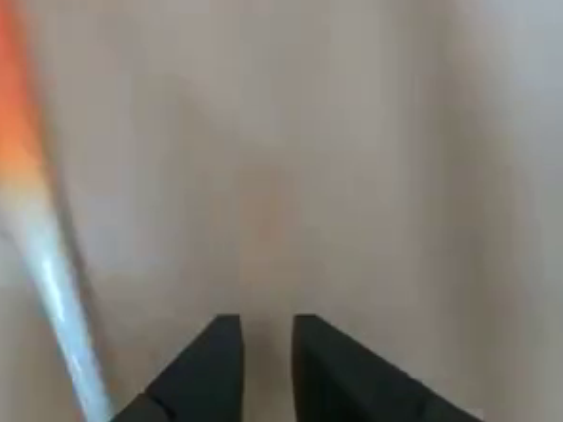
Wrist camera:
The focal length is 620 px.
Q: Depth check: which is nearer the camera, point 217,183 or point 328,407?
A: point 328,407
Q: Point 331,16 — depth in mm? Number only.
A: 120
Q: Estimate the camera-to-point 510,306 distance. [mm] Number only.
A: 120
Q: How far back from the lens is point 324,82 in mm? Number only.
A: 119
